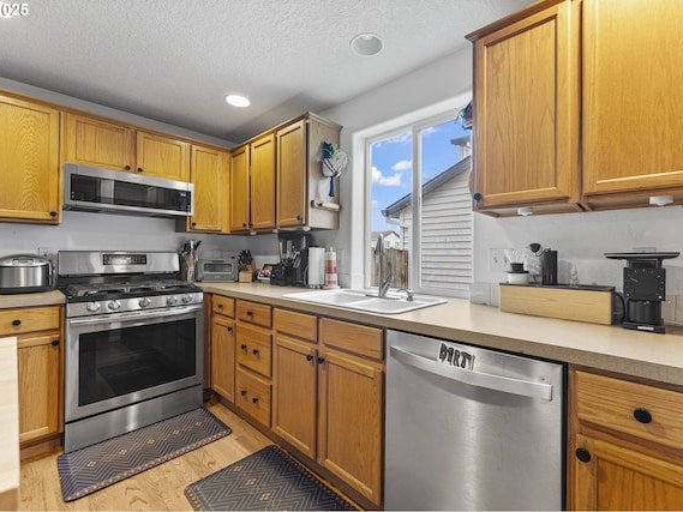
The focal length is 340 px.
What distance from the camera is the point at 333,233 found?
2.74m

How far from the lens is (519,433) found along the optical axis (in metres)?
1.04

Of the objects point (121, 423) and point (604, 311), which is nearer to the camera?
point (604, 311)

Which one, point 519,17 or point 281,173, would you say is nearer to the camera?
point 519,17

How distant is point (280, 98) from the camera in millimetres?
2621

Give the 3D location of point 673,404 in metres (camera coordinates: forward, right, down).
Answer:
(0.79, 0.82, 0.37)

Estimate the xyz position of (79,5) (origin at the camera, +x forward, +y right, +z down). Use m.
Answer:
(1.70, -1.26, -1.21)

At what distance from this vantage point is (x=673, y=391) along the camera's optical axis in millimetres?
794

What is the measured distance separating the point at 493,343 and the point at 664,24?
1196mm

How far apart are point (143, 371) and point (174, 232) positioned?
1308mm

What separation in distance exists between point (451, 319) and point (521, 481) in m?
0.57

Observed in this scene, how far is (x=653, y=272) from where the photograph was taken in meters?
1.12

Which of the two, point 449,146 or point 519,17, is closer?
point 519,17

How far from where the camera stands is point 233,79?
2.35 meters

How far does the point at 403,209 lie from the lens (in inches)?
93.5

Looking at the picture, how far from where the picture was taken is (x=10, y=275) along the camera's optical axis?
2.14m

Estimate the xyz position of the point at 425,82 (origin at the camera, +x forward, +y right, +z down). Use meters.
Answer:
(2.12, 0.54, -1.11)

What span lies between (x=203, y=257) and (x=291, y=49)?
82.6 inches

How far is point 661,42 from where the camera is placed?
41.8 inches

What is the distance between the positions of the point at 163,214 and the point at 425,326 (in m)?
2.39

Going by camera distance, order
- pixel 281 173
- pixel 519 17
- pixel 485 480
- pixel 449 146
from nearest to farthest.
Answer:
pixel 485 480 → pixel 519 17 → pixel 449 146 → pixel 281 173

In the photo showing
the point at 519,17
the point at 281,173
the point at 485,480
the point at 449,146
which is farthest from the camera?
the point at 281,173

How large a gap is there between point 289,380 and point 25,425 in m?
1.50
